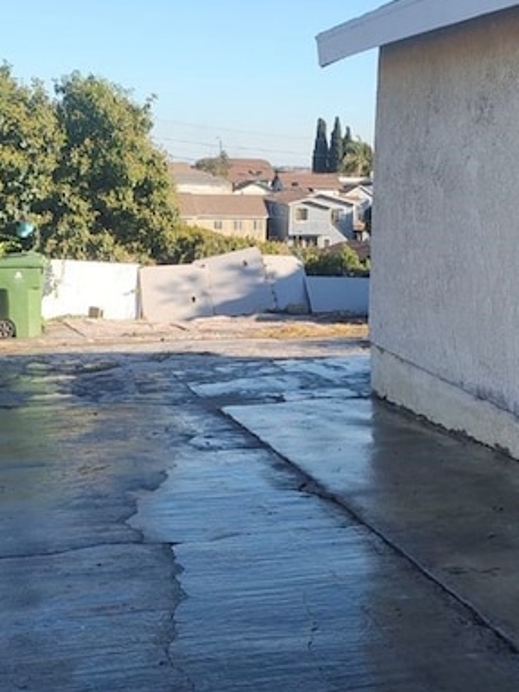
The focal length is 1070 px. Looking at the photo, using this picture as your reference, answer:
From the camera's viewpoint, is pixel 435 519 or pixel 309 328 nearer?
pixel 435 519

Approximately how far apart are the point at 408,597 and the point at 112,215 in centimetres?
1930

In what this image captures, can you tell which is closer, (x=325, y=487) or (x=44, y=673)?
(x=44, y=673)

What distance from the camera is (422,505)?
235 inches

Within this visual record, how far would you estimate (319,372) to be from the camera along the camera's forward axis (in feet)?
38.1

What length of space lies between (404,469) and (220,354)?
685cm

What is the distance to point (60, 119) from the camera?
73.2 ft

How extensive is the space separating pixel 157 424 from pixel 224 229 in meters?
56.9

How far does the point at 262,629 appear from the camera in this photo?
4203 mm

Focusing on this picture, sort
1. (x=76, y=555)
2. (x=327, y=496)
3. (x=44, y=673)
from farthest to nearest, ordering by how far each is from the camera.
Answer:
(x=327, y=496) → (x=76, y=555) → (x=44, y=673)

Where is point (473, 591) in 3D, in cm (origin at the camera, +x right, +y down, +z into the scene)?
(92, 106, 458)

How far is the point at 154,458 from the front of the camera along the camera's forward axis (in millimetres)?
7312

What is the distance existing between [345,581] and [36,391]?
633cm

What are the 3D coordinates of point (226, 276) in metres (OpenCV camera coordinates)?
(-0.71, -1.51, 23.13)

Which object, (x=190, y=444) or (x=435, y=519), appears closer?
(x=435, y=519)

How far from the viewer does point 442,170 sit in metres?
8.12

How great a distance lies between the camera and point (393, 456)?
23.7ft

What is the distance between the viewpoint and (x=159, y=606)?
448 centimetres

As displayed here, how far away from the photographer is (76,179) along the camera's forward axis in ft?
72.2

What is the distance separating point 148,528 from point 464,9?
3895 mm

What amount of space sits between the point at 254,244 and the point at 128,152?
33.0 feet

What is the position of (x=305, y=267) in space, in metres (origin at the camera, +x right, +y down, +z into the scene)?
(1.06, -1.80, 24.43)

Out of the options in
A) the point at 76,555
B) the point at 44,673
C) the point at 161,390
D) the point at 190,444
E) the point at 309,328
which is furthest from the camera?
the point at 309,328
